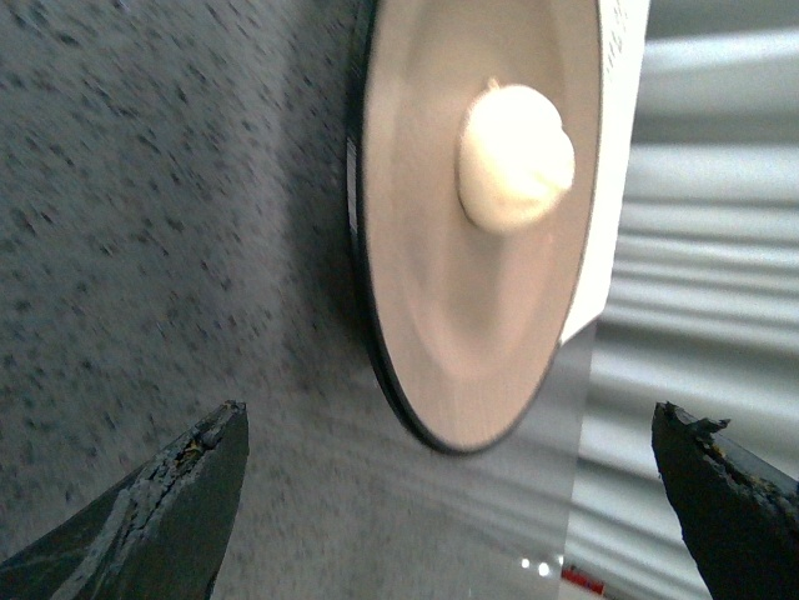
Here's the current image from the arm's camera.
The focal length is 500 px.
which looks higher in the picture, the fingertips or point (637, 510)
the fingertips
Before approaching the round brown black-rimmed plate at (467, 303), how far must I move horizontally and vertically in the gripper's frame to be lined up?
0.9 inches right / 1.8 inches down
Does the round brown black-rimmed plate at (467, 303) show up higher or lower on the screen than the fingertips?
higher
